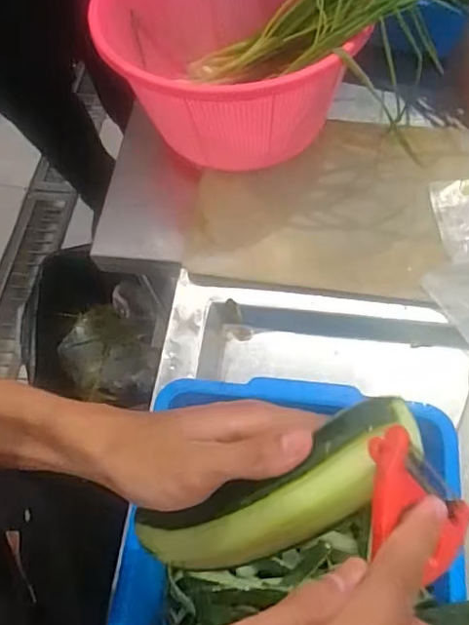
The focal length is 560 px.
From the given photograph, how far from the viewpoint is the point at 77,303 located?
129.9 centimetres

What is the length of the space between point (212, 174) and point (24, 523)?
15.36 inches

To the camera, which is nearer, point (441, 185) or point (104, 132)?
point (441, 185)

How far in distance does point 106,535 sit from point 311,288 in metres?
0.299

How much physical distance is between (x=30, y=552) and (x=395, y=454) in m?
0.391

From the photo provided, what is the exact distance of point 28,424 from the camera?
12.58 inches

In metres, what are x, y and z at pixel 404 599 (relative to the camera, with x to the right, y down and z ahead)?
(0.061, 0.102, 0.207)

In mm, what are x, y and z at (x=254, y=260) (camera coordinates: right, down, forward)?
(21, -55, 583)

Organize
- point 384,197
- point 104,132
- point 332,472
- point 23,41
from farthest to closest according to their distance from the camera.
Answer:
point 104,132
point 23,41
point 384,197
point 332,472

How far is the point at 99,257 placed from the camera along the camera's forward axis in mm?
621

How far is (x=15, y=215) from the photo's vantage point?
1706mm

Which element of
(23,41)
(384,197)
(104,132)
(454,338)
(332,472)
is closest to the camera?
(332,472)

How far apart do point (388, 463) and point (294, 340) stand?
0.336 meters

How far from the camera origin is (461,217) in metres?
0.574

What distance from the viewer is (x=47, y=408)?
32.1cm

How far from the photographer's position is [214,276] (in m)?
0.588

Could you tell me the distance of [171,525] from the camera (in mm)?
323

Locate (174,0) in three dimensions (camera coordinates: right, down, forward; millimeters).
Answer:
(-79, -408, 695)

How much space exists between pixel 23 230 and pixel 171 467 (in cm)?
157.4

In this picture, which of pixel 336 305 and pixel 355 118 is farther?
pixel 355 118

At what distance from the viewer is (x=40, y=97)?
126.3 centimetres

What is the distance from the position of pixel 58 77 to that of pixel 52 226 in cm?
58.9

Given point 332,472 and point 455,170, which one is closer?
point 332,472
